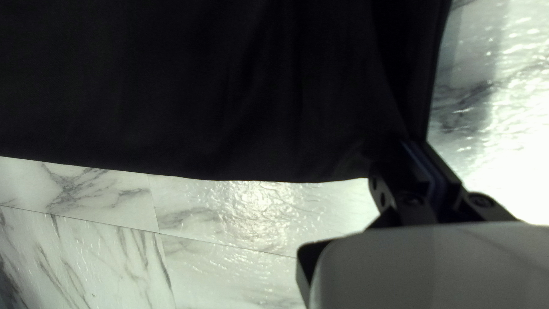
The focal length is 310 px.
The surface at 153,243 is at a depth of 27.4 cm.
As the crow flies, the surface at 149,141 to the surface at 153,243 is 10.2 cm.
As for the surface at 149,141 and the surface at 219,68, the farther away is the surface at 149,141.
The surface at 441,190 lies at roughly 11.6 cm from the camera.
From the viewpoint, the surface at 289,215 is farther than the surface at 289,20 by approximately 5.8 cm.
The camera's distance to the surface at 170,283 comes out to 28.7 cm.
